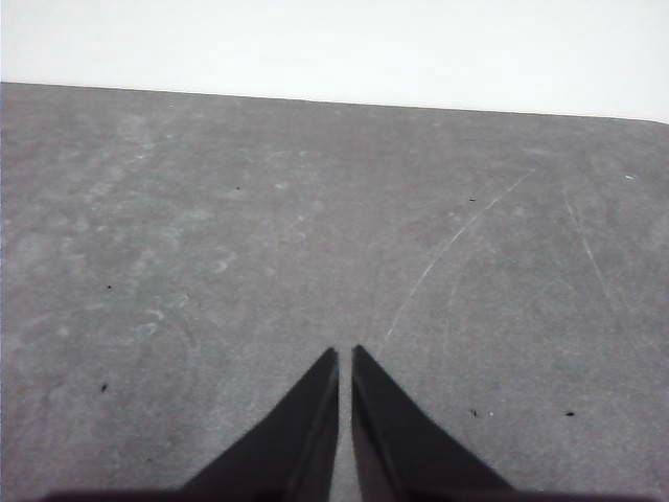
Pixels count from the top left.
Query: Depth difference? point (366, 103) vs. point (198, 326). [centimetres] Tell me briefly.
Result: My estimate is 39.2 centimeters.
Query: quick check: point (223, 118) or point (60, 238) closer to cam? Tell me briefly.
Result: Point (60, 238) is closest.
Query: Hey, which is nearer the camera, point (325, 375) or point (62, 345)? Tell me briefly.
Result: That would be point (325, 375).
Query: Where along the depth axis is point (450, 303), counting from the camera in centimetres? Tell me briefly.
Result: It's roughly 32.5 centimeters from the lens.
